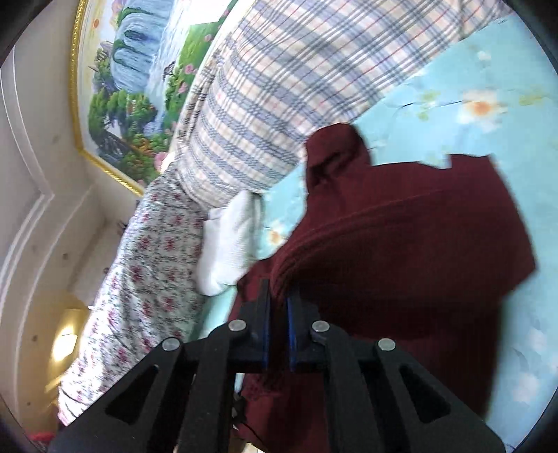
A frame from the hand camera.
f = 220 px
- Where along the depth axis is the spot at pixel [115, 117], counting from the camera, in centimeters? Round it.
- 85 cm
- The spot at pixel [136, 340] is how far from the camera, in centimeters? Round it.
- 49 cm
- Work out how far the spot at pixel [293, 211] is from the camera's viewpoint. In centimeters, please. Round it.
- 57 cm
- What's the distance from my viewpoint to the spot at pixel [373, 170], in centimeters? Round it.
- 36 cm
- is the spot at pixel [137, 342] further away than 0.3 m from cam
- Yes
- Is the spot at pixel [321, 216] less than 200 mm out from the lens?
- No
